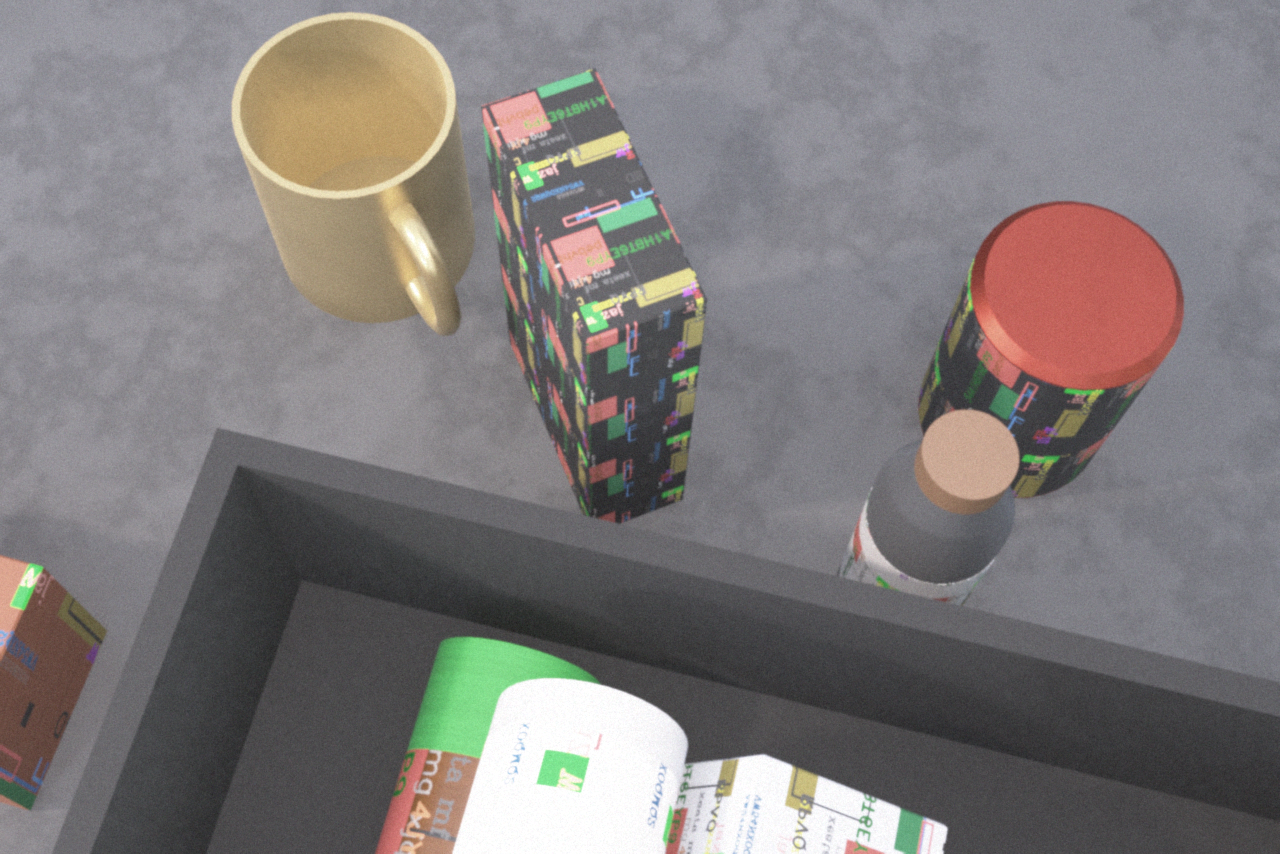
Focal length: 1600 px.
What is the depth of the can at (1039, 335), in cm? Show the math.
True size ≈ 7.2 cm
Endpoints: (963, 283), (1134, 400)
Size in the image = √((1134 − 963)² + (400 − 283)²) = 207 px
Distance from the camera = focal length × true size / size in the image = 1600 × 7.2 / 207 = 55.7 cm
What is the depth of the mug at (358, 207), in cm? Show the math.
True size ≈ 12.4 cm
Endpoints: (330, 14), (375, 322)
Size in the image = √((375 − 330)² + (322 − 14)²) = 311 px
Distance from the camera = focal length × true size / size in the image = 1600 × 12.4 / 311 = 63.8 cm
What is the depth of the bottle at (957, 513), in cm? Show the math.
True size ≈ 4.6 cm
Endpoints: (876, 480), (1008, 534)
Size in the image = √((1008 − 876)² + (534 − 480)²) = 143 px
Distance from the camera = focal length × true size / size in the image = 1600 × 4.6 / 143 = 51.5 cm
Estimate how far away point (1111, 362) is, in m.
0.538
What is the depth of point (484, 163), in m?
0.694
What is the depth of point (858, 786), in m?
0.586
